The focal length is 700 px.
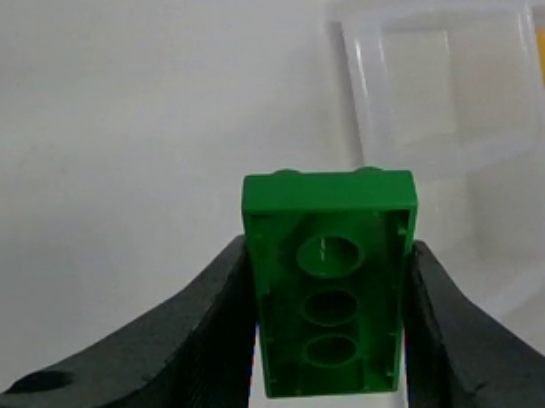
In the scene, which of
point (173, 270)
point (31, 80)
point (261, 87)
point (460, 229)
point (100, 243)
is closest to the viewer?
point (31, 80)

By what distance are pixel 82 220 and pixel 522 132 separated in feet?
1.22

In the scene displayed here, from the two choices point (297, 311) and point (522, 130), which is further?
point (522, 130)

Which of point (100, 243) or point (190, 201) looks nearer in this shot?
point (100, 243)

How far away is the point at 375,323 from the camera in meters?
0.14

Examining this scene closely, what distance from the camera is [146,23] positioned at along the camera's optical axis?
16.51 inches

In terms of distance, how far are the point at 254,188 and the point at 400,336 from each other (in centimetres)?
4.6

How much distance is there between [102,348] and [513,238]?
58.7cm

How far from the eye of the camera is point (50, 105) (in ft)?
1.25

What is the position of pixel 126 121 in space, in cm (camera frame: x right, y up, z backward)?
(-8.2, 4.8, -41.0)

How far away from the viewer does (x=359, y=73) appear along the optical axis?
1.655 ft

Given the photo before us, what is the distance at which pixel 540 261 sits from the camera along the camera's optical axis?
59.4 cm

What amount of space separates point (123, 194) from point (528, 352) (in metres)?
0.35

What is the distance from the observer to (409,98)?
0.59 m

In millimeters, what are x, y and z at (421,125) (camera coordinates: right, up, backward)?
(132, 69, -601)

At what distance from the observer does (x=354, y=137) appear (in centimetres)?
54.0

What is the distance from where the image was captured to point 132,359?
0.09m

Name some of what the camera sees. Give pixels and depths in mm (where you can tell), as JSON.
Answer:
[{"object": "brick", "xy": [329, 284], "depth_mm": 136}, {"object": "tray", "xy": [460, 144]}]
